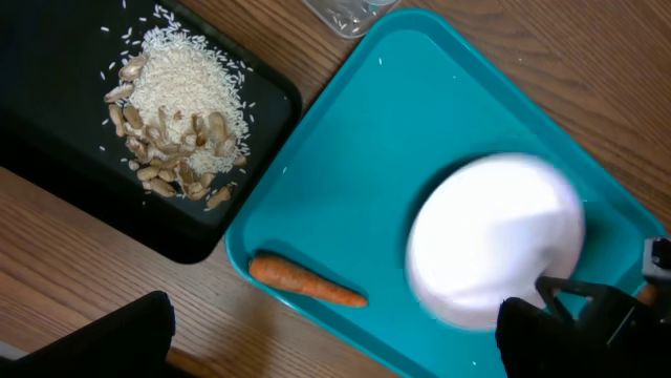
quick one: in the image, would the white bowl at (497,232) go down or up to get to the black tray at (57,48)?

Up

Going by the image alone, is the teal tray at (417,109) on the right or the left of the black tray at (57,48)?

Right

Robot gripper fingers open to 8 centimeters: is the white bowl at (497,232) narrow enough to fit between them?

No

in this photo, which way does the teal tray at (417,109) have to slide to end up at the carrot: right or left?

Left

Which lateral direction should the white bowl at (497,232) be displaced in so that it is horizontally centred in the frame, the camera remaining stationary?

Left

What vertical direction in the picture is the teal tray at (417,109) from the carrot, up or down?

Up

